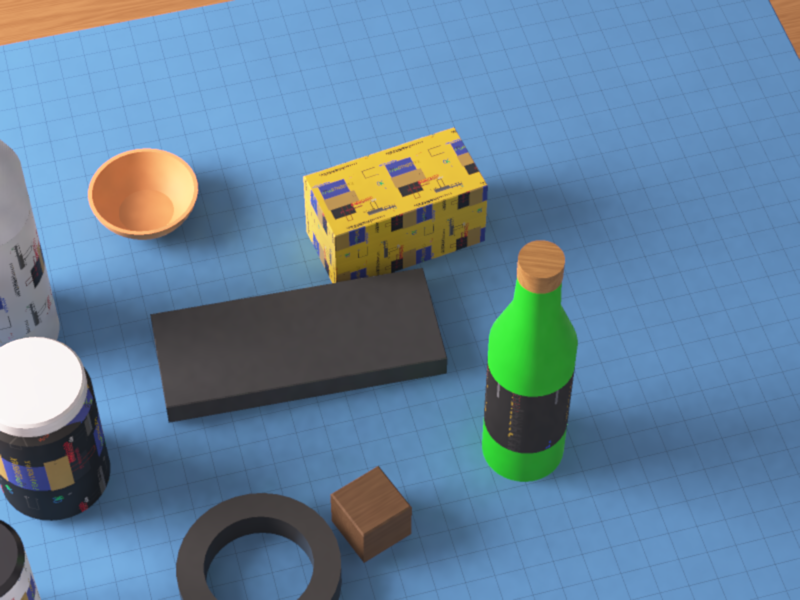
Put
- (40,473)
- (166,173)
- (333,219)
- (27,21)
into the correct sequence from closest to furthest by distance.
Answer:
(40,473), (333,219), (166,173), (27,21)

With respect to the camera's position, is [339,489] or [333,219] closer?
[339,489]

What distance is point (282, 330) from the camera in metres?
1.501

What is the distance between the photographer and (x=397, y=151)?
1.538m

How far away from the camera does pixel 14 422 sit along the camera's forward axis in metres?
1.330

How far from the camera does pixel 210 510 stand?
1.410 meters

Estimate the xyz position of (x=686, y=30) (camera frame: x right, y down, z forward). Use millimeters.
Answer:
(243, -229, 1706)

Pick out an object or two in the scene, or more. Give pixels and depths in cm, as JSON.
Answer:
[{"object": "jar", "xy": [49, 431], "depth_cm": 133.9}]

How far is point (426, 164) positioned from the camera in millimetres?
1530

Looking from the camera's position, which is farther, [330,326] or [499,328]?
[330,326]

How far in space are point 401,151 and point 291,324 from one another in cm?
15.9

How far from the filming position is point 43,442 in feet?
4.406

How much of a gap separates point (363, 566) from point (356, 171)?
307 mm

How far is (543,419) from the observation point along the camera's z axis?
1.384 m

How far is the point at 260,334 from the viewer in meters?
1.499

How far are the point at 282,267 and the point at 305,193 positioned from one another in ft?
0.211

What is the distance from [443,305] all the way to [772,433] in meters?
0.266

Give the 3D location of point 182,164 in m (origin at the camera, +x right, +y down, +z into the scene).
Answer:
(-0.171, -0.107, 1.583)
